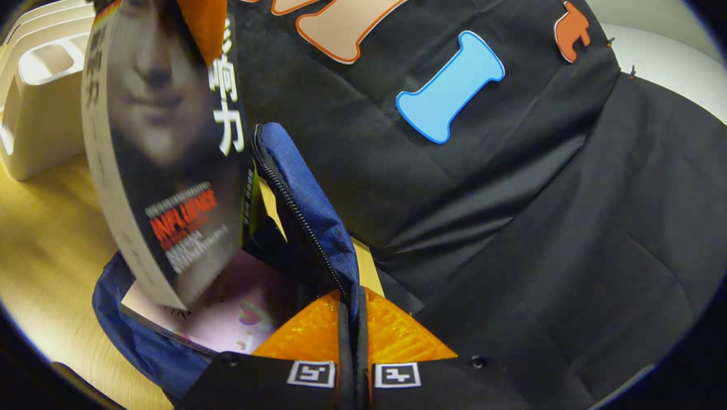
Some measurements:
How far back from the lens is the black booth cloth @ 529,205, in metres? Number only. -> 0.743
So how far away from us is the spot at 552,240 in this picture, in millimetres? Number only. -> 681
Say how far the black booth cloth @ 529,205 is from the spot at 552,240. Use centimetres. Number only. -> 15.8
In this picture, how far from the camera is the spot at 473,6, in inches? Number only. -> 15.3
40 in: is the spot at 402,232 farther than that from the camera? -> Nope.
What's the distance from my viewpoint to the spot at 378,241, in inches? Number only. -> 29.5
